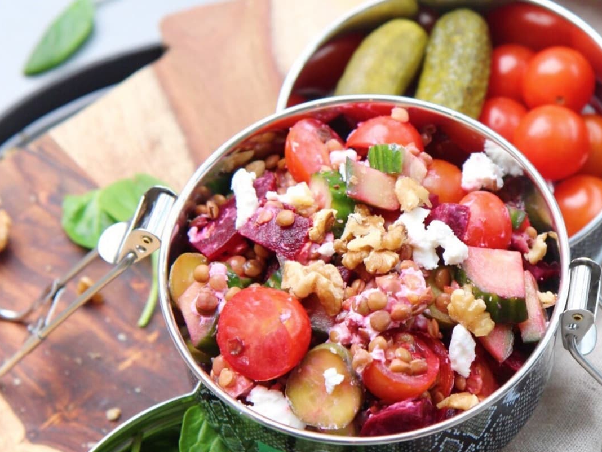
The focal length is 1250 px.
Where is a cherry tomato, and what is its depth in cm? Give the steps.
Location: (263, 332)
Endpoints: (218, 325), (310, 341)
Span in the image = √((310 - 218)² + (341 - 325)²) = 93 px
Physical span ≈ 2.7 cm
Distance = focal length · physical span / span in the image = 1250 · 2.7 / 93 = 36.3 cm
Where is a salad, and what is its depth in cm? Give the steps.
Location: (365, 275)
Endpoints: (175, 301), (556, 248)
Span in the image = √((556 - 175)² + (301 - 248)²) = 385 px
Physical span ≈ 11.6 cm
Distance = focal length · physical span / span in the image = 1250 · 11.6 / 385 = 37.7 cm
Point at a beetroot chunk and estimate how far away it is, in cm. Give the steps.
Location: (401, 417)
Endpoints: (361, 429), (435, 408)
Span in the image = √((435 - 361)² + (429 - 408)²) = 77 px
Physical span ≈ 2.2 cm
Distance = focal length · physical span / span in the image = 1250 · 2.2 / 77 = 35.7 cm
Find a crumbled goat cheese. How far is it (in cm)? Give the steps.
Location: (432, 240)
Endpoints: (401, 215), (460, 262)
Span in the image = √((460 - 401)² + (262 - 215)²) = 75 px
Physical span ≈ 2.2 cm
Distance = focal length · physical span / span in the image = 1250 · 2.2 / 75 = 36.7 cm
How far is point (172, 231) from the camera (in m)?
0.398
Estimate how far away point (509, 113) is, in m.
0.494
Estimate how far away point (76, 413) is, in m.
0.465
